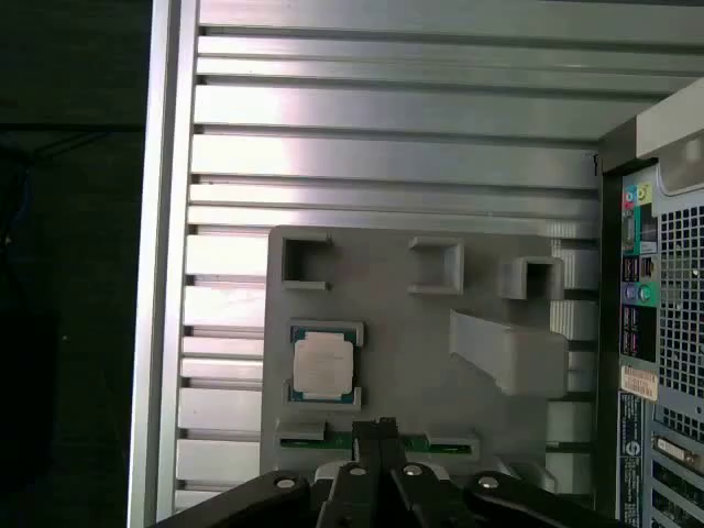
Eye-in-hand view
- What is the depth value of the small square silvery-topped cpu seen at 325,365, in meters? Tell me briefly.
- About 0.319 m from the camera.
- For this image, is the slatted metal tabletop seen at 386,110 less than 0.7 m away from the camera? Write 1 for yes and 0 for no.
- 1
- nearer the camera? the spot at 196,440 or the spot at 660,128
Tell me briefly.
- The spot at 660,128.
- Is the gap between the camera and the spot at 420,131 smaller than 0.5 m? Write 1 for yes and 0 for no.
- 1
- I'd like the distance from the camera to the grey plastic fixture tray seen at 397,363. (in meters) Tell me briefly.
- 0.332 m from the camera.
